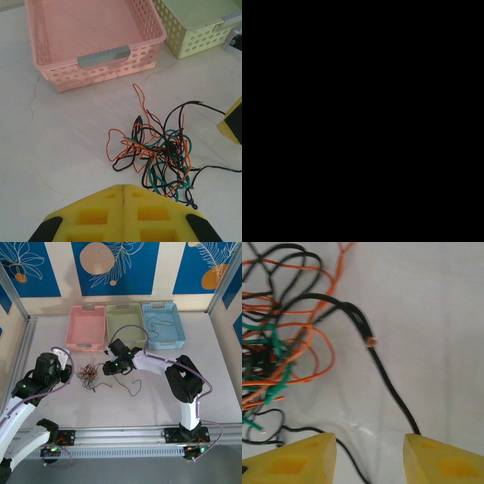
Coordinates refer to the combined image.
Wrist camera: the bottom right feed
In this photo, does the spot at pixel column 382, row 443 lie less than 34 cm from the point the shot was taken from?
Yes.
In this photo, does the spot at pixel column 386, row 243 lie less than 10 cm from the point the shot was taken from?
No.
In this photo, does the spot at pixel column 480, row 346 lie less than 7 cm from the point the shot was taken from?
No.
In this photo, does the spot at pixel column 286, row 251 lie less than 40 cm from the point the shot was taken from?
Yes.
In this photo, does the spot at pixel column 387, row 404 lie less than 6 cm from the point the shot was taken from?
No.
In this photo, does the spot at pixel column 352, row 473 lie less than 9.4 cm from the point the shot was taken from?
No.
